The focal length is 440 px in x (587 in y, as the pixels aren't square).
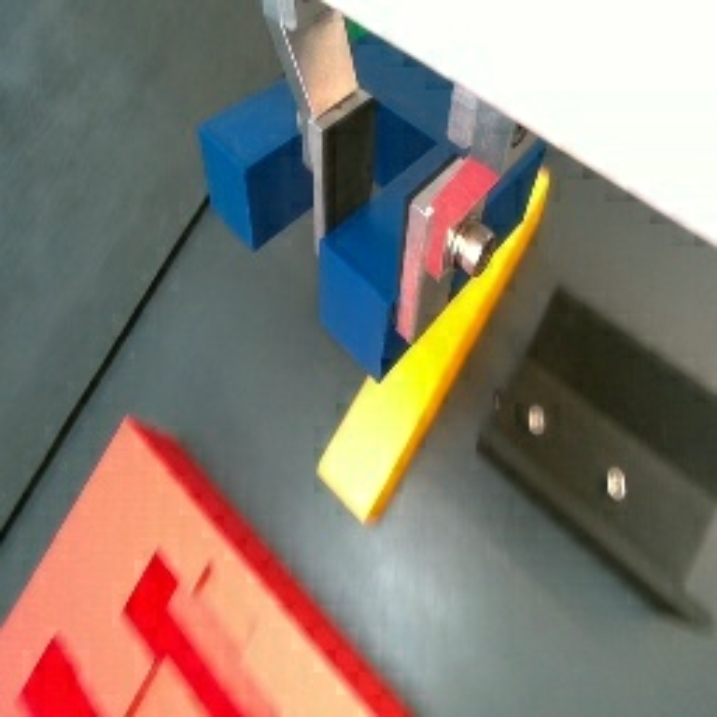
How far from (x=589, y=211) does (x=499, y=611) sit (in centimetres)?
21.2

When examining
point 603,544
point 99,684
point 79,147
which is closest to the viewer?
point 603,544

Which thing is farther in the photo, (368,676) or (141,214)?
(141,214)

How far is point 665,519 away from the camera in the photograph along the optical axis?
0.246m

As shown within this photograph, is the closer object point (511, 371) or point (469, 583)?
point (469, 583)

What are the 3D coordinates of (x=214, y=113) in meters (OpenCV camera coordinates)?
(-0.115, -0.158, 0.370)

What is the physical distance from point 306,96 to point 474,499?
0.215 m

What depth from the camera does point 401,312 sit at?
0.462 ft

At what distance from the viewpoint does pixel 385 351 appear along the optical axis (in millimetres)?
153

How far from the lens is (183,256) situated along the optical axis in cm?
37.8

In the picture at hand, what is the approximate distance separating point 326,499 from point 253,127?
186mm

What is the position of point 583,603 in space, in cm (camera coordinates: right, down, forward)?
(13.6, 10.5, 25.2)

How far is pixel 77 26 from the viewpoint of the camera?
31.8 cm

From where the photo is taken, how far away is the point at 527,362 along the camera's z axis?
11.19 inches

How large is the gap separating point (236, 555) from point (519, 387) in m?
0.191

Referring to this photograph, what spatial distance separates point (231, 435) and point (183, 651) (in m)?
0.111

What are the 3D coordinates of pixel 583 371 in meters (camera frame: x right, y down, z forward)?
(0.142, 0.004, 0.265)

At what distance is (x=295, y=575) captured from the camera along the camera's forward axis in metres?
0.293

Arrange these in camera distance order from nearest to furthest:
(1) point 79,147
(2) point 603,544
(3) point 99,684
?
(2) point 603,544 → (3) point 99,684 → (1) point 79,147

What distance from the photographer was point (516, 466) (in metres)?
0.232

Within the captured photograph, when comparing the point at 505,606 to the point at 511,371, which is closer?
the point at 505,606

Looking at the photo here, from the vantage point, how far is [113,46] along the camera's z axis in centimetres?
33.0

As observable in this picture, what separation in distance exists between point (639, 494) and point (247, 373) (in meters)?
0.265
